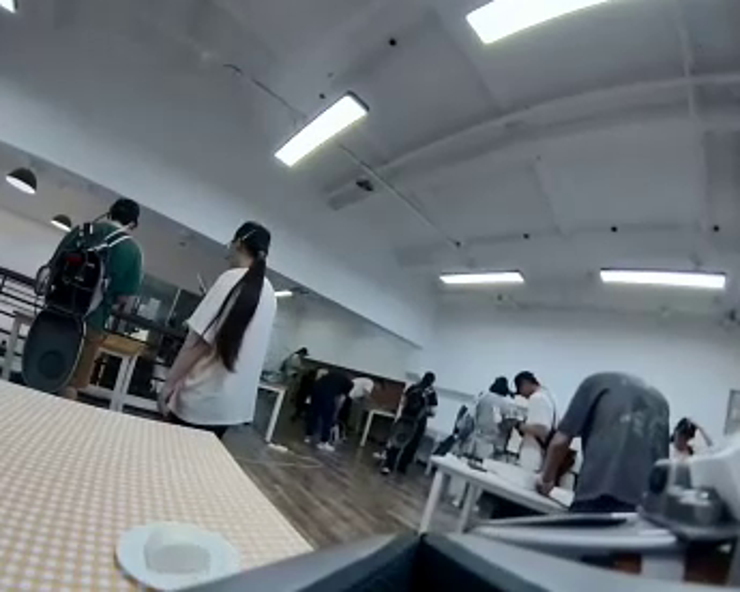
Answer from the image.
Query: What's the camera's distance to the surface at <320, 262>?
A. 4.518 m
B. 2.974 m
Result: A
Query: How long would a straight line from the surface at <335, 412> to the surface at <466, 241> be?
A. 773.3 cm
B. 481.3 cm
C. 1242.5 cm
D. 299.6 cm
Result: D
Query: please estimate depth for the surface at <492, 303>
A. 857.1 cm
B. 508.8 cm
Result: B
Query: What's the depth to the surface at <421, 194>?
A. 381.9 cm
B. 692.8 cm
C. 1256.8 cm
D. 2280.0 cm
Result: A
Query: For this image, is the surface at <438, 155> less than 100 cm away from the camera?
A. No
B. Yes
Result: A
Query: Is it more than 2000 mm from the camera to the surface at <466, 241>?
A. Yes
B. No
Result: A
